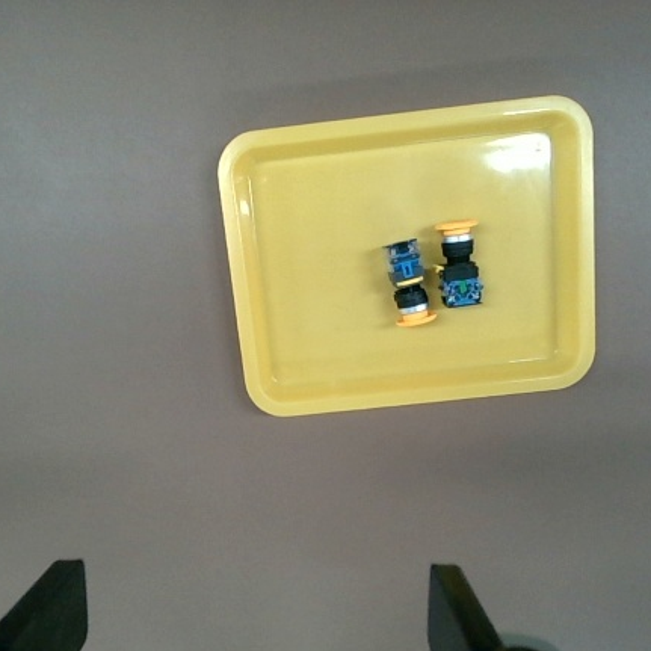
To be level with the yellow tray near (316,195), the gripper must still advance 41.3 centimetres.
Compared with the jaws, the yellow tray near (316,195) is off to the right.
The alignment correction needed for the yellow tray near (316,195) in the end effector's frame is 2.9 centimetres to the right and 17.4 centimetres up.
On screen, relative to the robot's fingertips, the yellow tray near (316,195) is higher.
